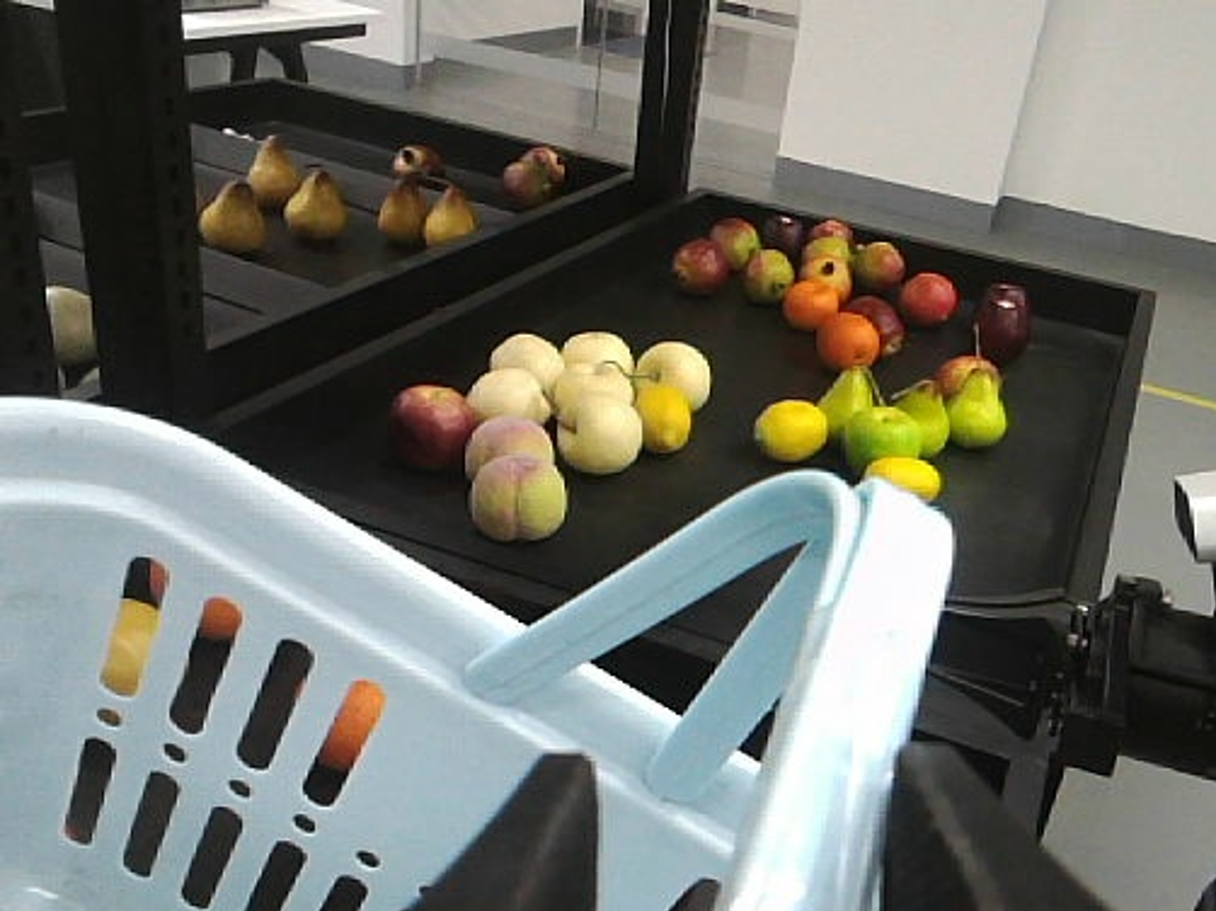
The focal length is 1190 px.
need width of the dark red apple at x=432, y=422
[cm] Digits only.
7.0
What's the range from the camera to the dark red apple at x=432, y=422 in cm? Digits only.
105.3
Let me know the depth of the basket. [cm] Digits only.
35.1
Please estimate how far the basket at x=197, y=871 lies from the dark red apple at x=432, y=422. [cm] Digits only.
73.8
